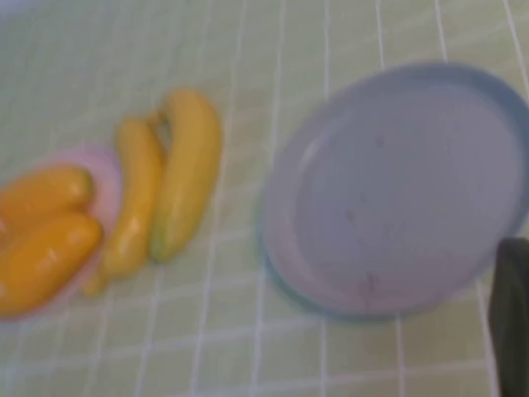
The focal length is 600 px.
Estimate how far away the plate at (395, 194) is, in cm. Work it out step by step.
Physical size ≈ 19.1 cm
Edges: (300, 299), (499, 80)
Apparent size = sqrt((499 - 300)^2 + (299 - 80)^2) = 296 px
Depth = focal length * physical size / apparent size = 600 * 19.1 / 296 = 38.7 cm
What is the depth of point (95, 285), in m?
0.503
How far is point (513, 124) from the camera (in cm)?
37.5
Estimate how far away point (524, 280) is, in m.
0.098
